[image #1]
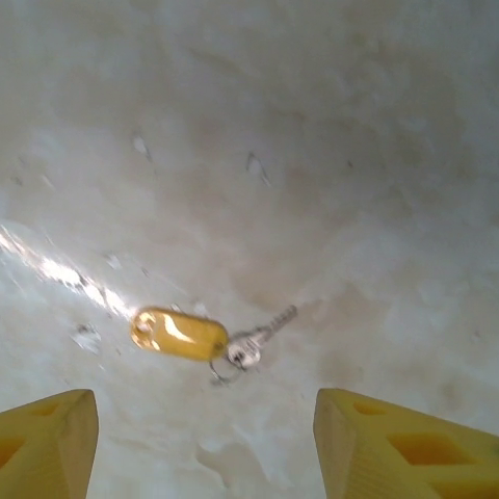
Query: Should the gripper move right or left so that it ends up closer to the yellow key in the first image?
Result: left
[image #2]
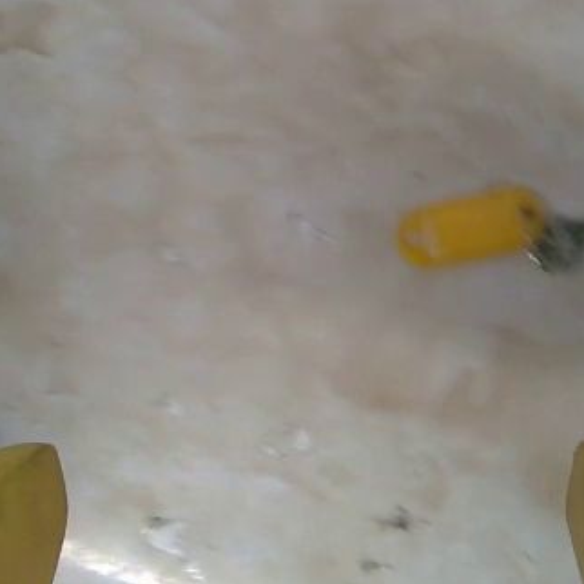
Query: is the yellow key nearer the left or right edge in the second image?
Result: right
